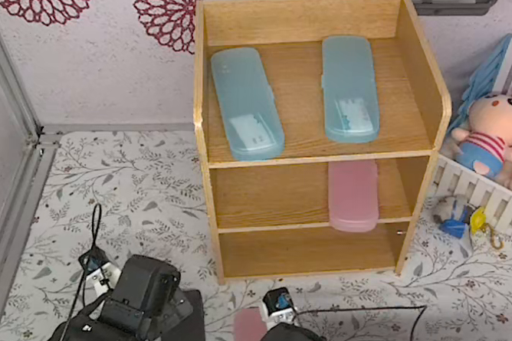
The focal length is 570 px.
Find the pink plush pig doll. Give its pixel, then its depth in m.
(497, 122), 1.050 m
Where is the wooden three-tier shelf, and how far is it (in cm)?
(271, 221), 87.7 cm
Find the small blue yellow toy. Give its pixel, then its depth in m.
(472, 219), 1.040 m
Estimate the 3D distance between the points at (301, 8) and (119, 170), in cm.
53.0
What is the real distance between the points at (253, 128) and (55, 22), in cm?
54.7
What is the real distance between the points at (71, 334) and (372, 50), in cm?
58.6
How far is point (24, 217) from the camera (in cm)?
112.2
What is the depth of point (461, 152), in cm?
104.5
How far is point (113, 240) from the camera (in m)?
1.059
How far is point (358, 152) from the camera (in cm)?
76.8
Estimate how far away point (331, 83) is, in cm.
83.1
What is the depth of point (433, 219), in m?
1.068
